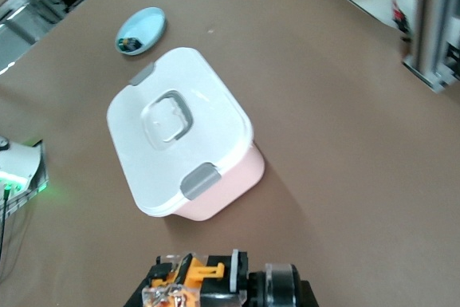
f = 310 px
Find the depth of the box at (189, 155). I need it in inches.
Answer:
20.3
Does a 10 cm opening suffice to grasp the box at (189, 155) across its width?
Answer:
no
